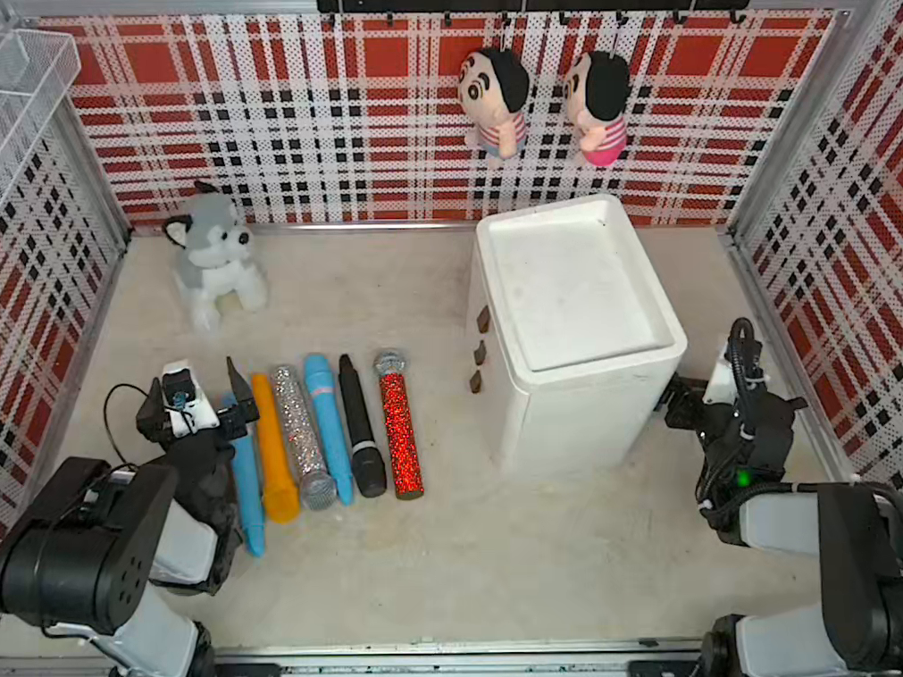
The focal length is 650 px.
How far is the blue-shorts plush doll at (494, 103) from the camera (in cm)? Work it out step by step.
Edges: (494, 45), (494, 161)
Physical span ≈ 16.6 cm
Span in pixels = 161 − 45 = 116 px
Distance from the camera = focal length × physical span ÷ span in pixels = 650 × 16.6 ÷ 116 = 93.0 cm
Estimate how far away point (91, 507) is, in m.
0.54
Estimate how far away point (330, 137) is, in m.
1.15
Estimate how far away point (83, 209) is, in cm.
116.0
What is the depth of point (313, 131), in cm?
112.3
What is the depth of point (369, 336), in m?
1.08
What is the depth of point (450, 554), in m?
0.86
